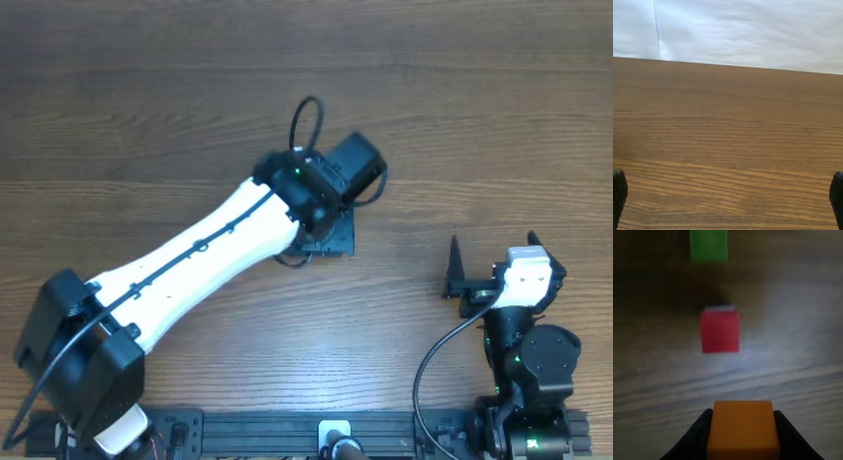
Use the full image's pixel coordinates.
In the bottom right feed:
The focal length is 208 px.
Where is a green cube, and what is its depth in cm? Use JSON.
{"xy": [709, 244], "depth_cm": 14.3}
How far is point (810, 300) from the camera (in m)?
0.19
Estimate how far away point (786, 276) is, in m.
0.18
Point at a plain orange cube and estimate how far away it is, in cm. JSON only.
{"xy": [741, 431], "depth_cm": 8.0}
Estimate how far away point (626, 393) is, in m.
0.20
